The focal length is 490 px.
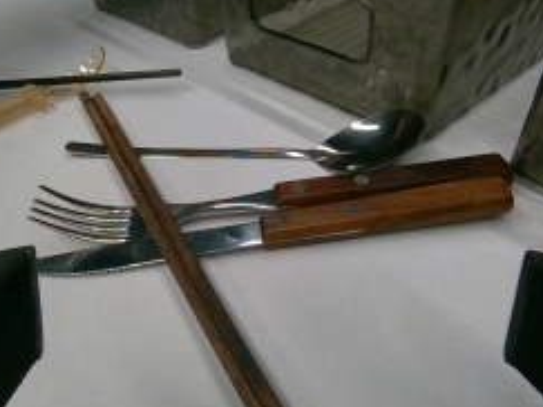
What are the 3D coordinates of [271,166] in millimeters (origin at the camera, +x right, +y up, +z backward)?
(-1, 17, -235)

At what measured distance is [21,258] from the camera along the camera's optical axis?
82 millimetres

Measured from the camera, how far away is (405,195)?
0.648 ft

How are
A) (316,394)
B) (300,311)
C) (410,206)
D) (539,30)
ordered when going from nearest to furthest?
(316,394) → (300,311) → (410,206) → (539,30)

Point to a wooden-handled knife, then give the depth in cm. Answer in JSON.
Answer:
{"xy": [376, 213], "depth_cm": 19.3}

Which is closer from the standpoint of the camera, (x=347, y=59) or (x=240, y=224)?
(x=240, y=224)

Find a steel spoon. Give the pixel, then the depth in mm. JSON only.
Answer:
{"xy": [365, 135], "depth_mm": 226}

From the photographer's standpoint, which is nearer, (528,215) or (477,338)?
(477,338)

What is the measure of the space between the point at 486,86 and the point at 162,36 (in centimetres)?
22.6

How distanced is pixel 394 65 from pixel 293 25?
63mm

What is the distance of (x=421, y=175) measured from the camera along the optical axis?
206 millimetres

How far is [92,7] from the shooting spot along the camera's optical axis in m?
0.42

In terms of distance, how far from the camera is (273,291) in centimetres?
18.0

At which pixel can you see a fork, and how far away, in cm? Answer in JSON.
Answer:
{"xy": [86, 211], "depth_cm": 22.0}

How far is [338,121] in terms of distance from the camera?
0.26 meters

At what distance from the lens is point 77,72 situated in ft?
1.09

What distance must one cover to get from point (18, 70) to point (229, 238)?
249 mm

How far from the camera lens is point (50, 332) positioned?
0.17m

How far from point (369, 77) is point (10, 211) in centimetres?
18.6

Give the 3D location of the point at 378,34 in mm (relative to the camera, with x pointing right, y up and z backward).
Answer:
(47, 74, -224)
